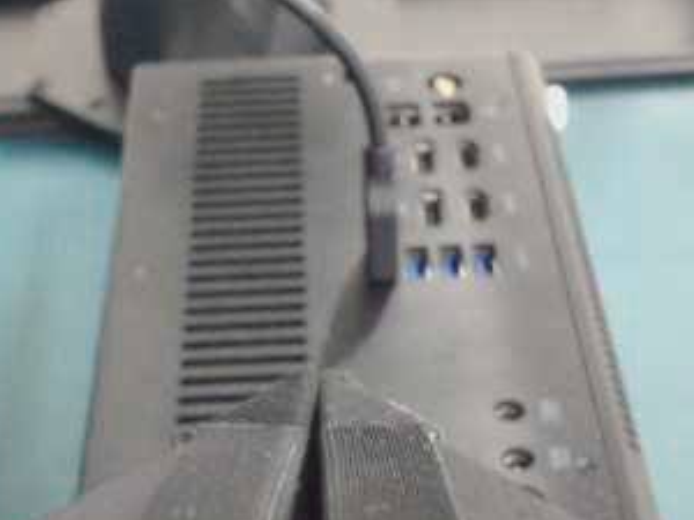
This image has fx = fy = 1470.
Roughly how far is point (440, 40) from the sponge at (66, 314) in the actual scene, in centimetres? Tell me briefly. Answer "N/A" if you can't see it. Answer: N/A
